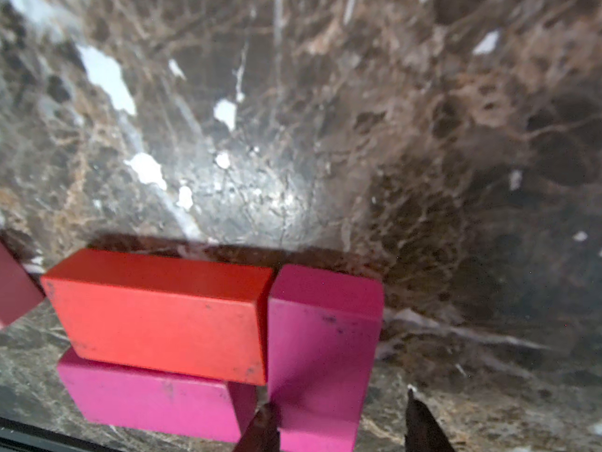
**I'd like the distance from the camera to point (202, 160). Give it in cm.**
8.3cm.

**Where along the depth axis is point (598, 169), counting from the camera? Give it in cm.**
6.0cm.

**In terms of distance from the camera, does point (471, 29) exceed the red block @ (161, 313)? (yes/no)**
No.

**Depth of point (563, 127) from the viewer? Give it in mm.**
59mm.

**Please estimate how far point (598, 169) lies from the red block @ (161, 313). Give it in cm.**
10.8cm.

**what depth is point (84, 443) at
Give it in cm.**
16.8cm.

